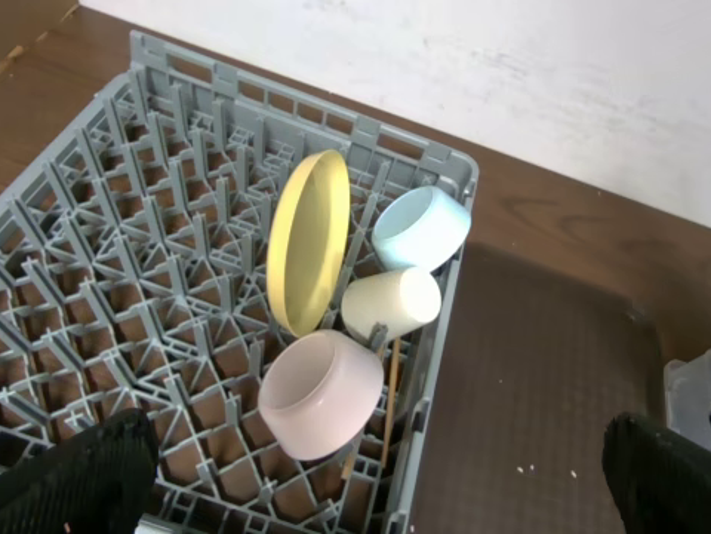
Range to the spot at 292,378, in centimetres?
42.6 centimetres
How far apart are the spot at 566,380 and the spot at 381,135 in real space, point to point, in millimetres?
393 millimetres
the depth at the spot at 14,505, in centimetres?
6.6 centimetres
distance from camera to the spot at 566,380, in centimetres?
57.4 centimetres
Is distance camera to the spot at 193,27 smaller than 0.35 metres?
no
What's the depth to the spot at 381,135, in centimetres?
65.0 centimetres
